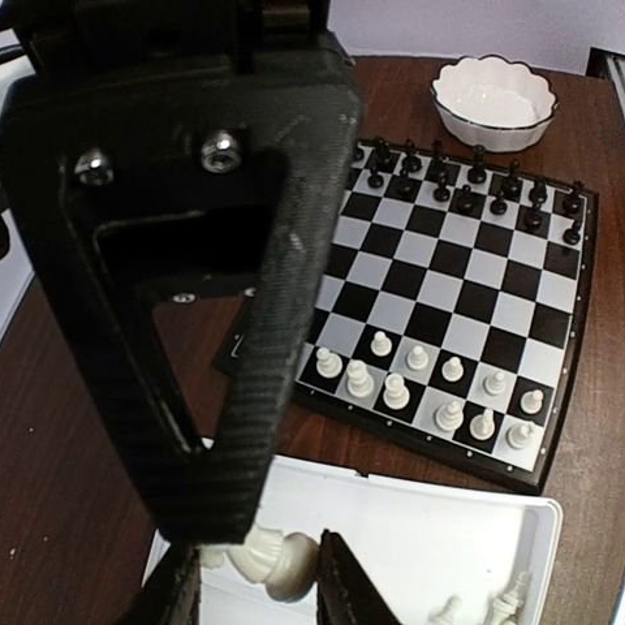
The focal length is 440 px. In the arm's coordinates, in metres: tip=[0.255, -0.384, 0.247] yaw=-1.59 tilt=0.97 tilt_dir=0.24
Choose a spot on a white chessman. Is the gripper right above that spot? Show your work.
White chessman: at (328, 363)
Where the gripper would land: (260, 552)
Gap right in the image: about -0.019 m, ignoring height (the point only appears right of the landing spot because of the viewpoint)
Gap up in the image: about 0.132 m
Image right, in the arm's axes = (cos(yaw), sin(yaw)) = (cos(-1.59), sin(-1.59)) = (-0.019, -1.000)
Image up, in the arm's axes = (-sin(yaw), cos(yaw)) = (1.000, -0.019)
Move = gap right * image right + gap up * image up = -0.019 * (-0.019, -1.000) + 0.132 * (1.000, -0.019) = (0.132, 0.016) m
Target = tip + move = (0.255, -0.384) + (0.132, 0.016) = (0.387, -0.368) m
Distance to move = sqrt(0.132^2 + 0.016^2) = 0.133 m
Lined up (within 0.02 m)? 0.133 >= 0.02, so no
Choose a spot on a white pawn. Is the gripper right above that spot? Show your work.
White pawn: at (380, 345)
Where the gripper would land: (260, 552)
Gap right in the image: about 0.021 m
Gap up in the image: about 0.145 m
Image right, in the arm's axes = (cos(yaw), sin(yaw)) = (cos(-1.59), sin(-1.59)) = (-0.019, -1.000)
Image up, in the arm's axes = (-sin(yaw), cos(yaw)) = (1.000, -0.019)
Move = gap right * image right + gap up * image up = 0.021 * (-0.019, -1.000) + 0.145 * (1.000, -0.019) = (0.145, -0.024) m
Target = tip + move = (0.255, -0.384) + (0.145, -0.024) = (0.400, -0.408) m
Distance to move = sqrt(0.145^2 + (-0.024)^2) = 0.147 m
Lined up (within 0.02 m)? 0.147 >= 0.02, so no
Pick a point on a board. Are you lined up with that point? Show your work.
Board: at (485, 289)
Where the gripper would land: (260, 552)
Gap right in the image: about 0.113 m
Gap up in the image: about 0.182 m
Image right, in the arm's axes = (cos(yaw), sin(yaw)) = (cos(-1.59), sin(-1.59)) = (-0.019, -1.000)
Image up, in the arm's axes = (-sin(yaw), cos(yaw)) = (1.000, -0.019)
Move = gap right * image right + gap up * image up = 0.113 * (-0.019, -1.000) + 0.182 * (1.000, -0.019) = (0.180, -0.116) m
Target = tip + move = (0.255, -0.384) + (0.180, -0.116) = (0.435, -0.500) m
Distance to move = sqrt(0.180^2 + (-0.116)^2) = 0.214 m
Lined up (within 0.02 m)? 0.214 >= 0.02, so no
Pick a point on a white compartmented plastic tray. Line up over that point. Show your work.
White compartmented plastic tray: at (430, 543)
Where the gripper would land: (260, 552)
Gap right in the image: about 0.043 m
Gap up in the image: about -0.002 m
Image right, in the arm's axes = (cos(yaw), sin(yaw)) = (cos(-1.59), sin(-1.59)) = (-0.019, -1.000)
Image up, in the arm's axes = (-sin(yaw), cos(yaw)) = (1.000, -0.019)
Move = gap right * image right + gap up * image up = 0.043 * (-0.019, -1.000) + (-0.002) * (1.000, -0.019) = (-0.003, -0.043) m
Target = tip + move = (0.255, -0.384) + (-0.003, -0.043) = (0.252, -0.427) m
Distance to move = sqrt((-0.003)^2 + (-0.043)^2) = 0.043 m
Already lined up (within 0.02 m)? 0.043 >= 0.02, so no
